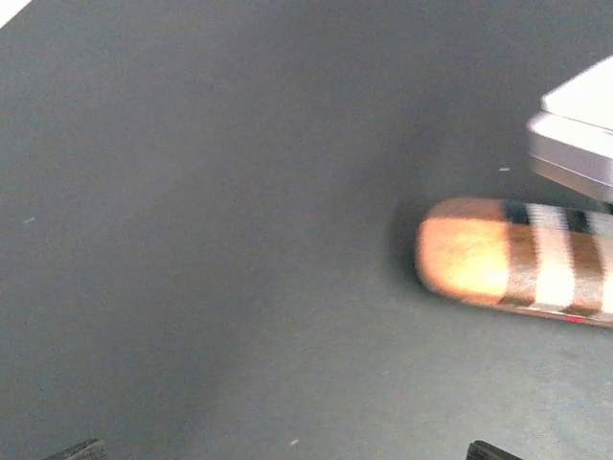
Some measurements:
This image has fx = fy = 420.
What's the range from the camera to the case seen at 548,264?
(A) 2.0 inches
(B) 4.2 inches
(C) 8.9 inches
(D) 18.9 inches
C
Tell me the distance from the camera to the surface at 263,293.
(A) 18.4 inches
(B) 32.6 inches
(C) 10.4 inches
(D) 5.8 inches
C
Depth comparison between the surface at 142,259 and the surface at 393,27: which is farther?
(A) the surface at 393,27
(B) the surface at 142,259
A
Tell me how far into the scene the surface at 122,133 sits, measured from the camera.
(A) 5.7 inches
(B) 2.7 inches
(C) 25.9 inches
(D) 12.2 inches
D
If I'm looking through this camera, how far away is the surface at 530,19?
(A) 13.8 inches
(B) 6.3 inches
(C) 9.4 inches
(D) 20.4 inches
A
